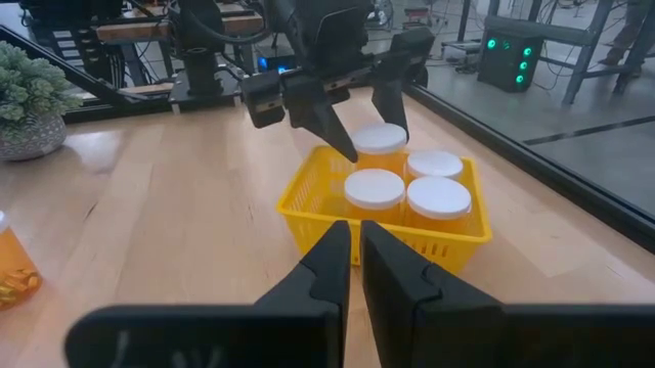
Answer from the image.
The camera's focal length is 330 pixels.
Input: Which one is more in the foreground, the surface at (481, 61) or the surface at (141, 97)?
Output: surface at (141, 97)
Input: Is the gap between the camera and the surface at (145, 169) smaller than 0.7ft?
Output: No
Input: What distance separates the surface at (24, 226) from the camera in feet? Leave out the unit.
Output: 1.1
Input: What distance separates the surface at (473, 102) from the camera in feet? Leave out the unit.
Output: 10.1
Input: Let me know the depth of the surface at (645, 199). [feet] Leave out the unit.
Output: 5.9
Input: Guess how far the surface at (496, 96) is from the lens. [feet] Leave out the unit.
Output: 10.5
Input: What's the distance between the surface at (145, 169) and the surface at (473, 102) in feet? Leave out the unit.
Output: 10.5
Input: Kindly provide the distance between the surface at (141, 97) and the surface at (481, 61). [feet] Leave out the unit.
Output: 12.2
